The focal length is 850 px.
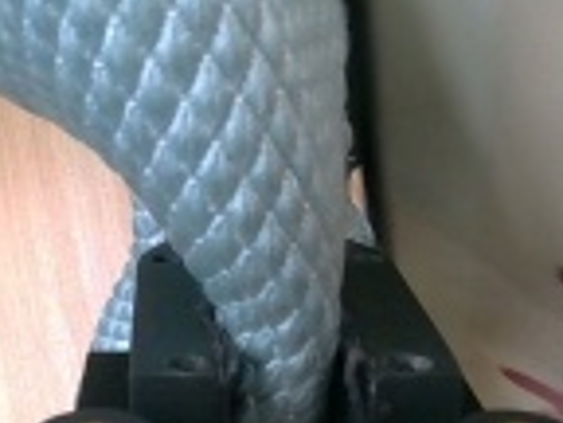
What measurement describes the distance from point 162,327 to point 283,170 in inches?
0.77

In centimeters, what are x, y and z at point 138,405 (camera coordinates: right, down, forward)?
(-1.3, 1.7, 7.3)

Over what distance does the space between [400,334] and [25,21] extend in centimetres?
4.5

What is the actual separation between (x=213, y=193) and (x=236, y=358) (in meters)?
0.02

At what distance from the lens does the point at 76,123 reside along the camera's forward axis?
0.07m

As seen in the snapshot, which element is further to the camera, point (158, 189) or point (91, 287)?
point (91, 287)

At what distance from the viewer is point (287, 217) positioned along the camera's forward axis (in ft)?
0.25

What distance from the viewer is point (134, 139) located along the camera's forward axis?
70 millimetres

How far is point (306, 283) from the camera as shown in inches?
3.14

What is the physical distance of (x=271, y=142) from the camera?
0.235ft

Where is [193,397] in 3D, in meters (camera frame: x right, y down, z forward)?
(-0.008, 0.016, 0.073)

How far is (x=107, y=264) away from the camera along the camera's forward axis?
0.19m

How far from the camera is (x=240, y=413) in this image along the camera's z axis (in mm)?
85

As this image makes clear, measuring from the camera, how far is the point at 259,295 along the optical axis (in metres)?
0.08

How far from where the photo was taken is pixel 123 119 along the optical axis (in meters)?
0.07

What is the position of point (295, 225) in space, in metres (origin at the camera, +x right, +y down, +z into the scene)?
(0.001, 0.001, 0.076)

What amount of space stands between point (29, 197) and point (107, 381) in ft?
0.42

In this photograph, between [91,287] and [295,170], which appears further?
[91,287]

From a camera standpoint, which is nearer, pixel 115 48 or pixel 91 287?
pixel 115 48

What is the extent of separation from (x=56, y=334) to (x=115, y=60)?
0.13 m
